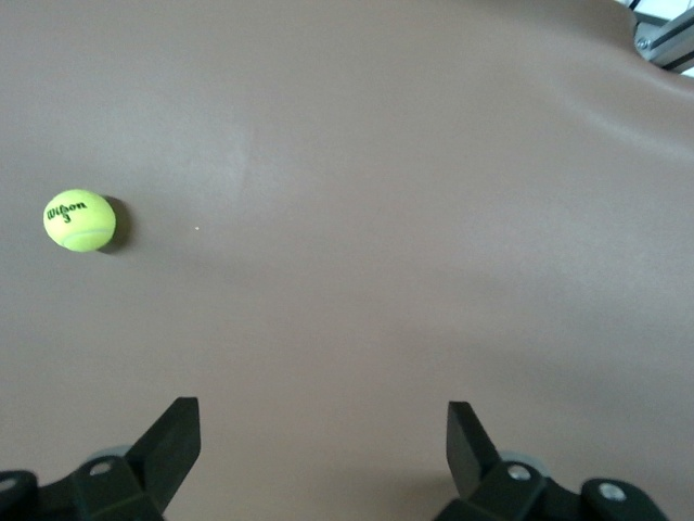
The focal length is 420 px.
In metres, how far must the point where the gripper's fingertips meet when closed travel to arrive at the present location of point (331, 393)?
0.355

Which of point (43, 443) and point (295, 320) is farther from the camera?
point (43, 443)

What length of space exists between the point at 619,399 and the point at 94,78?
28.26 inches

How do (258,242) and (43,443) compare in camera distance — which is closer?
(258,242)

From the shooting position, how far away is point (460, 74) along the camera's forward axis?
460mm

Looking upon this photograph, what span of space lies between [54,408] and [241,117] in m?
0.436

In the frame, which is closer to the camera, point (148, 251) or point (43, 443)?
point (148, 251)

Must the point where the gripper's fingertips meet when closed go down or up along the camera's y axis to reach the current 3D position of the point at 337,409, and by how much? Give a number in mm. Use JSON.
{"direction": "down", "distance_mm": 113}

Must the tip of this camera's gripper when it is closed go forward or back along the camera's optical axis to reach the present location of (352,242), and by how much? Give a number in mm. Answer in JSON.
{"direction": "forward", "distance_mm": 323}

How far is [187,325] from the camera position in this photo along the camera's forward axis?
510 mm

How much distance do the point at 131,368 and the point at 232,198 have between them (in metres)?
0.249

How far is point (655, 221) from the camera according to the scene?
0.464 metres

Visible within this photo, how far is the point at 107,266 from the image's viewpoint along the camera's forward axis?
1.667ft

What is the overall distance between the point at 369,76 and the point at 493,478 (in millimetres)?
447

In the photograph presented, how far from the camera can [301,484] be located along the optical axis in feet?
1.711

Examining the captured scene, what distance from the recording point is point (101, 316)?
1.691 ft

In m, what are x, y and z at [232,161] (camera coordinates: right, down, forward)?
(-0.136, -0.120, 0.485)

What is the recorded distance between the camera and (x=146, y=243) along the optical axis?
502 mm

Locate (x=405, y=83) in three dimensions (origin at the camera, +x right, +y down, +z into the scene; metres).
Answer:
(0.061, -0.202, 0.464)

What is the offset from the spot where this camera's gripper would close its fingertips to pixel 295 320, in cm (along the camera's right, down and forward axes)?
(-5.5, 0.4, 33.6)

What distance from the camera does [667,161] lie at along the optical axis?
1.498ft

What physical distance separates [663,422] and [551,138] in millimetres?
355

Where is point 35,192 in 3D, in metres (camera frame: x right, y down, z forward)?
(-0.381, -0.088, 0.504)

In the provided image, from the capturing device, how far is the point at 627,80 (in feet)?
1.476

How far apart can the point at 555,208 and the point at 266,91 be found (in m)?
0.352
